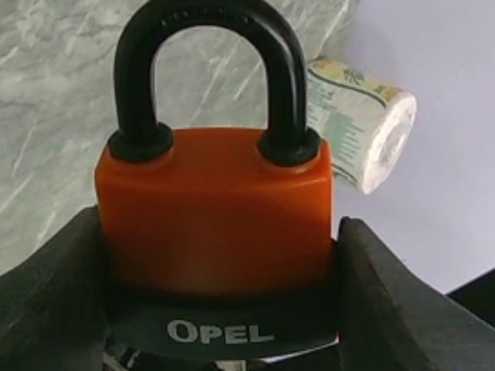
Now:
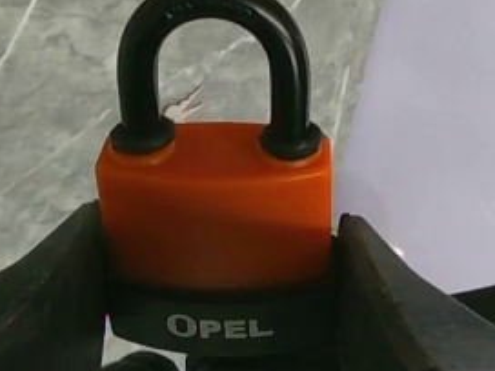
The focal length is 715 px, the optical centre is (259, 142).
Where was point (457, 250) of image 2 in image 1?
[465, 102]
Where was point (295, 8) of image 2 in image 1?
out of view
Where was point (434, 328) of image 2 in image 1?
on the gripper
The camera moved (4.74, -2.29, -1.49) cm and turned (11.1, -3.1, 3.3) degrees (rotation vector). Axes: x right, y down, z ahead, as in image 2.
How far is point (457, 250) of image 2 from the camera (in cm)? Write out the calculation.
In image 1: (465, 102)
Lens distortion: small
With the camera's turn undone = (465, 102) rotated by (-11.1, 3.1, -3.3) degrees = (510, 228)
Disparity in x = 510 − 457 = 53 px
Pixels from centre = 510 − 259 = 251 px
Depth = (focal length × move right − pixels from centre × move ahead) / disparity = (715 × 4.74 − 251 × (-1.49)) / 53 = (3389.1 − (-373.99)) / 53 = 3763.09 / 53 = 71.0 cm
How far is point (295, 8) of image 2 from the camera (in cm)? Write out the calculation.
In image 1: out of view, so can't triangulate
Estimated depth ≈ 56.3 cm
